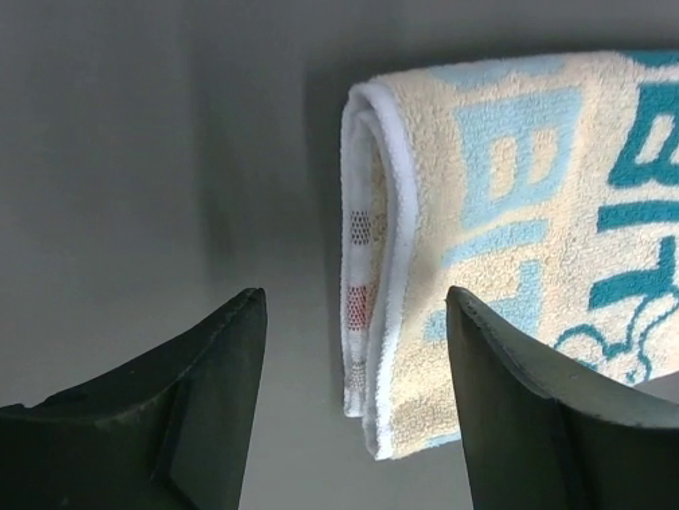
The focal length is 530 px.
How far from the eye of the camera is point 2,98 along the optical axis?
12.2 centimetres

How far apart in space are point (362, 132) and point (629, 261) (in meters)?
0.113

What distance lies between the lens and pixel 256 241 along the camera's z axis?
156 mm

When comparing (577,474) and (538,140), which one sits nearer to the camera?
(577,474)

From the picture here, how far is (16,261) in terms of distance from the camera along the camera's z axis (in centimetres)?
13.9

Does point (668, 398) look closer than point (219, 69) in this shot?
No

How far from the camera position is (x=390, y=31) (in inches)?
5.60

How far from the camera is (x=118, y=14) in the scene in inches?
4.80

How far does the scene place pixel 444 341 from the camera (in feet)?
0.578

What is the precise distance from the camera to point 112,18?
0.122 m

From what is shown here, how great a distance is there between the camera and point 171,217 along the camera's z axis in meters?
0.146

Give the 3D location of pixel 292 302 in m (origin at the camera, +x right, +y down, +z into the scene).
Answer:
(-0.015, 0.015, 0.169)

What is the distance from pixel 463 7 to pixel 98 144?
0.347 ft

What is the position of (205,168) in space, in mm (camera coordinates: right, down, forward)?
(-37, -24, 143)

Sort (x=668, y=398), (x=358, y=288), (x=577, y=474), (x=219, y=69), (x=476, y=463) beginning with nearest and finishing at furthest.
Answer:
(x=577, y=474) → (x=476, y=463) → (x=219, y=69) → (x=358, y=288) → (x=668, y=398)

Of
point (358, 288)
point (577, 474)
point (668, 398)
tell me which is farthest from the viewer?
point (668, 398)

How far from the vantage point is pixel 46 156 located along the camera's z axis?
0.427 ft

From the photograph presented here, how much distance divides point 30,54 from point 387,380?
5.27 inches

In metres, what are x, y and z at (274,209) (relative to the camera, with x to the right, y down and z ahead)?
(-0.019, -0.013, 0.154)

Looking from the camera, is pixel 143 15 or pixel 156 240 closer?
pixel 143 15

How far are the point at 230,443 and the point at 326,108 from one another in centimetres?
8.9

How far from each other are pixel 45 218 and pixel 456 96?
111mm
